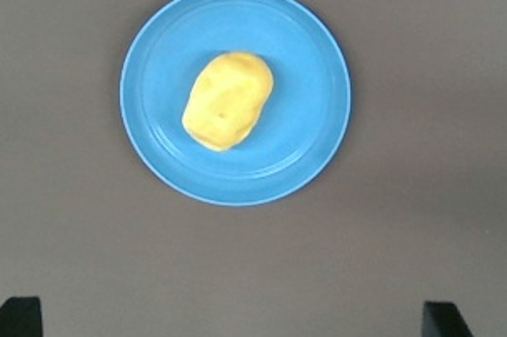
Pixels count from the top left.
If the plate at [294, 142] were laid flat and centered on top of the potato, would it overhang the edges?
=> Yes
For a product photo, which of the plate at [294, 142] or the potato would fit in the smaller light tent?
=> The potato
